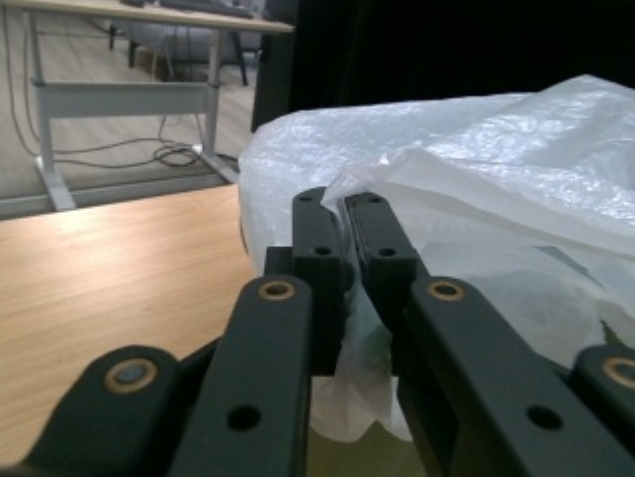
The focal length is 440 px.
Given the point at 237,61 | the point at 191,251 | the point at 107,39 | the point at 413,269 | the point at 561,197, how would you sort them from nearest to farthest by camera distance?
the point at 413,269, the point at 561,197, the point at 191,251, the point at 237,61, the point at 107,39

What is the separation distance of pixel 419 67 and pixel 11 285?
4.874 feet

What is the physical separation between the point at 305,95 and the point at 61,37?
10.714 feet

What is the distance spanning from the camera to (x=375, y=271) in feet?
0.280

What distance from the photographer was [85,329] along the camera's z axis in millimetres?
379

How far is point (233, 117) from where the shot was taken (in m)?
2.879

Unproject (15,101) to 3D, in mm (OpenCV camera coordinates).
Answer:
(-1688, -767, 2379)

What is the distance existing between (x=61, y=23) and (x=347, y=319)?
536.7cm

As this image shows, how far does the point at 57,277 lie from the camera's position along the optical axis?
428mm

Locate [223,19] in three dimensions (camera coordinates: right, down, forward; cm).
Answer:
(-33.4, -77.8, 152.8)

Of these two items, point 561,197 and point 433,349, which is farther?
point 561,197

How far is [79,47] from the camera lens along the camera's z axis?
3648 millimetres

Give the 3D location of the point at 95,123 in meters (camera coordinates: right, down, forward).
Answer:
(-1.224, -0.635, 2.361)

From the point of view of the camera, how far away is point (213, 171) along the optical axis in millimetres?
2134

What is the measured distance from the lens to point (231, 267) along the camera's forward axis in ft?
1.637

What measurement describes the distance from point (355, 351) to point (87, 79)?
3.466m

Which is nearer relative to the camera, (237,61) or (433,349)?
(433,349)

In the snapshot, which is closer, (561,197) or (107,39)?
(561,197)

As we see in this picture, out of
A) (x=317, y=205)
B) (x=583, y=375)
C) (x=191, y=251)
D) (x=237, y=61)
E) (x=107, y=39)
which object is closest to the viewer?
(x=583, y=375)

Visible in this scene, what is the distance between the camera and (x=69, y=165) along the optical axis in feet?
6.262

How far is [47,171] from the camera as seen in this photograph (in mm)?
1728

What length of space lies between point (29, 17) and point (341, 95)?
1118 millimetres
